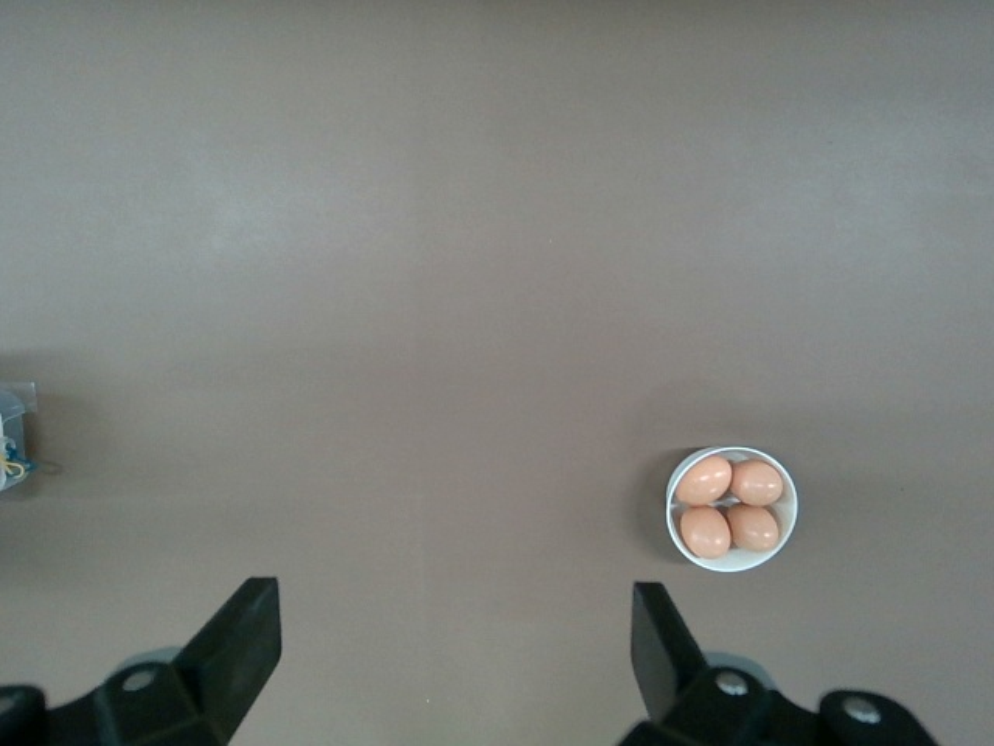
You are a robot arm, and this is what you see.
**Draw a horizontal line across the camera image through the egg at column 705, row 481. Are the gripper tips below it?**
Yes.

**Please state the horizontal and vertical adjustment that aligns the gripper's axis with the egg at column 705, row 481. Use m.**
Go 0.199 m to the right and 0.078 m down.

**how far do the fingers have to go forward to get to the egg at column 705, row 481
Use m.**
0.367 m along the approach axis.

